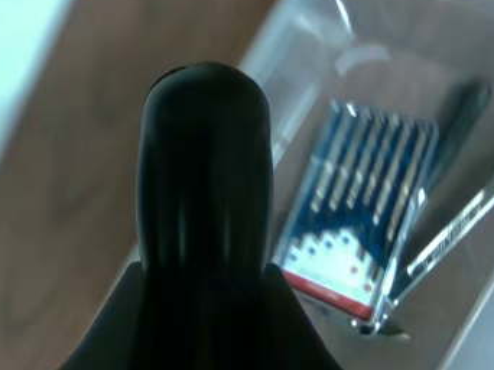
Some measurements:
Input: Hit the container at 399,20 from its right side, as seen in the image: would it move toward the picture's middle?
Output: yes
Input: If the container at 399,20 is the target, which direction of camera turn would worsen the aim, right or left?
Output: left
